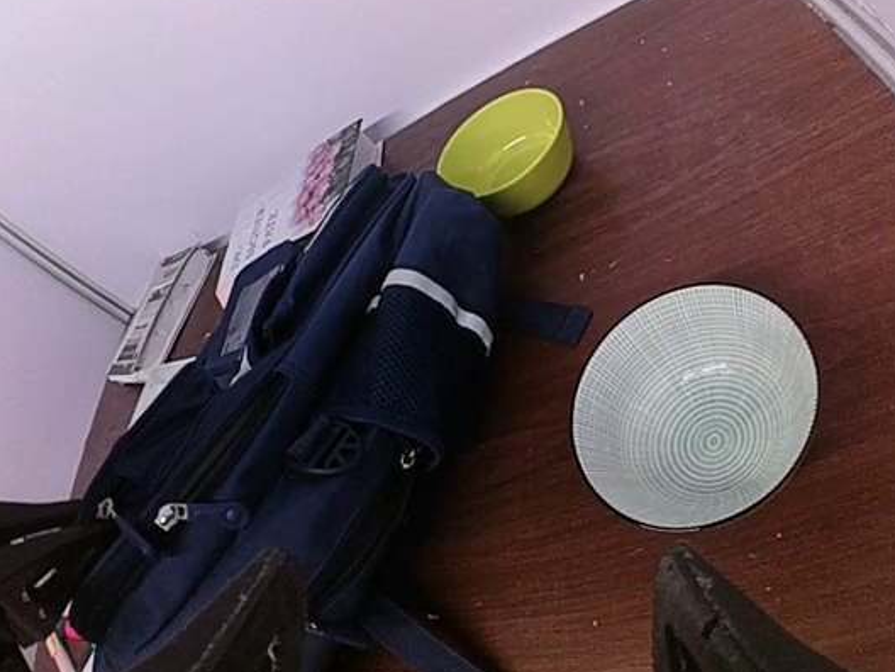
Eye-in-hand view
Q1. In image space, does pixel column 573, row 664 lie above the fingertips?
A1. no

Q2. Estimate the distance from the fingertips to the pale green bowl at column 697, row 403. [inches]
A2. 7.9 in

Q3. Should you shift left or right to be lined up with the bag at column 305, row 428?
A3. left

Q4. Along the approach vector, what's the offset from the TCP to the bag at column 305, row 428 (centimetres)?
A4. 15.7 cm

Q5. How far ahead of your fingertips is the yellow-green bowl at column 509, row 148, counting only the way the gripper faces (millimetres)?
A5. 411 mm

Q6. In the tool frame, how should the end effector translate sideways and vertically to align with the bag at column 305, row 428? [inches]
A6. left: 3.3 in; down: 3.7 in

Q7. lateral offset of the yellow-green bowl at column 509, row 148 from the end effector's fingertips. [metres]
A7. right: 0.033 m

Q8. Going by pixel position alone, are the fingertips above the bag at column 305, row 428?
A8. no

